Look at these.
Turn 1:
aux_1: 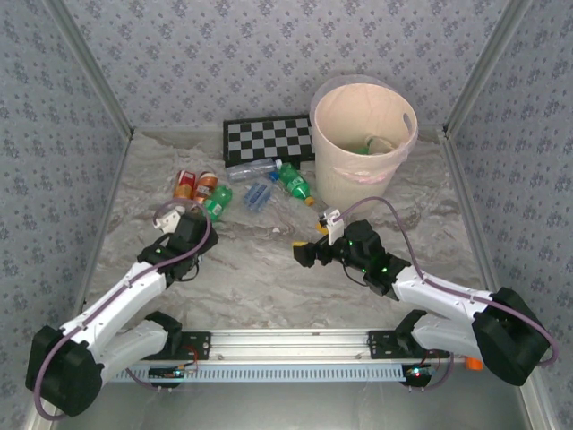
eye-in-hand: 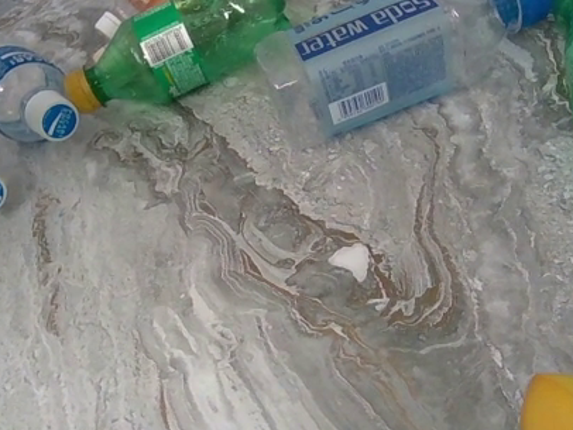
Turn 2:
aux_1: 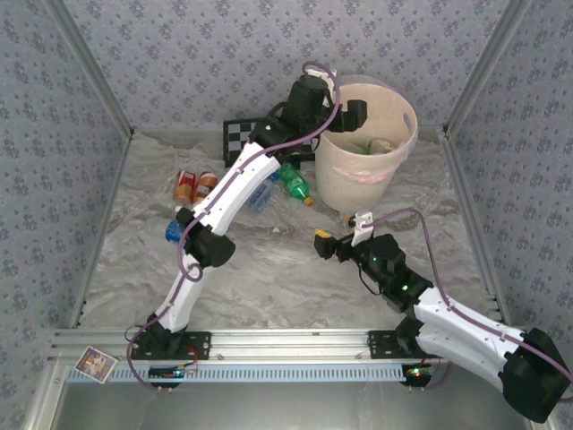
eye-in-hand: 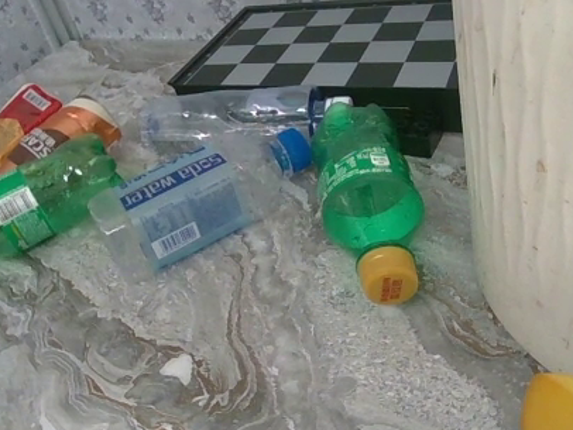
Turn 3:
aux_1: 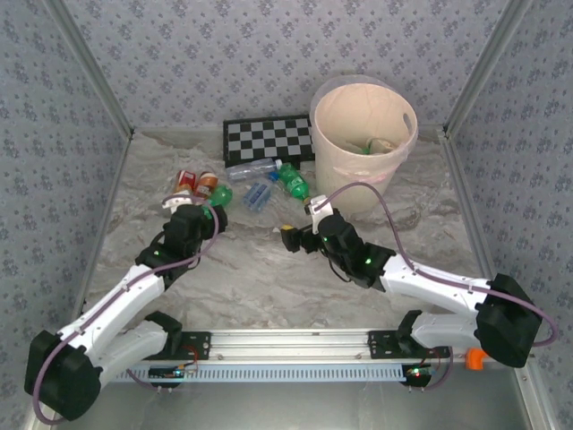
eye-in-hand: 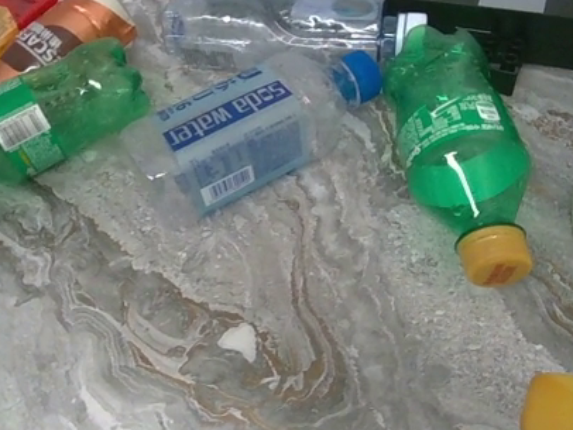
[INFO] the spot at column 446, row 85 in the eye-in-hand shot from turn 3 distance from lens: 29.9 centimeters
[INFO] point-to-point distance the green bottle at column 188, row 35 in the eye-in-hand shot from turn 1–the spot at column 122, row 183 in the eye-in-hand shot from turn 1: 10.5 centimeters
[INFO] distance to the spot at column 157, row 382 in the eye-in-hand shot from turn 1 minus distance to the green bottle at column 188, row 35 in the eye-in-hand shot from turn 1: -9.0 centimeters
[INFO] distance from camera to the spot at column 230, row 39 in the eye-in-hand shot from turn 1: 35.9 centimeters
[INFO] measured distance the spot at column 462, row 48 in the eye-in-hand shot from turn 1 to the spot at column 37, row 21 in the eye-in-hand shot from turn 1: 44.3 centimeters
